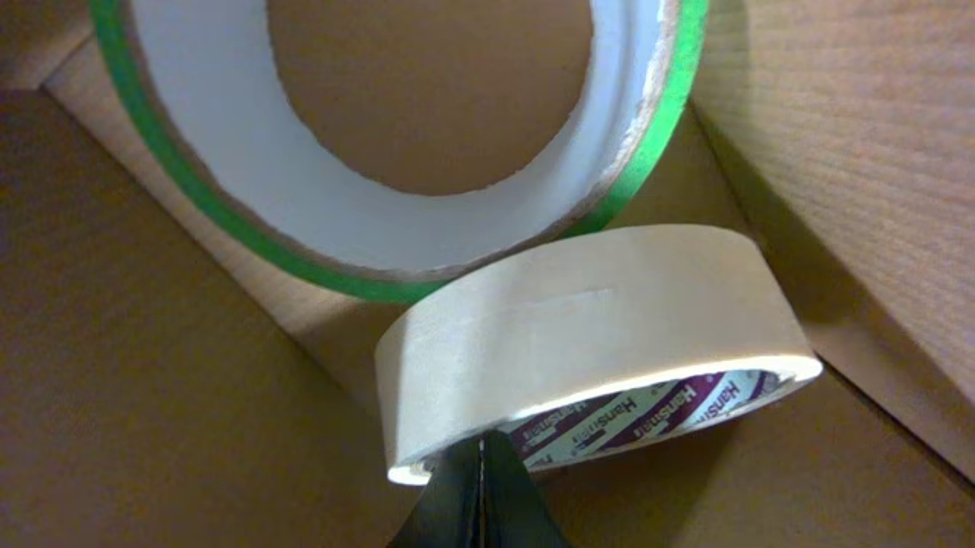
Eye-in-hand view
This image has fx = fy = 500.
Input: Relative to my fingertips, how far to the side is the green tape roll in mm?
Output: 19 millimetres to the left
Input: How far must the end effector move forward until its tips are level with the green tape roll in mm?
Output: 11 millimetres
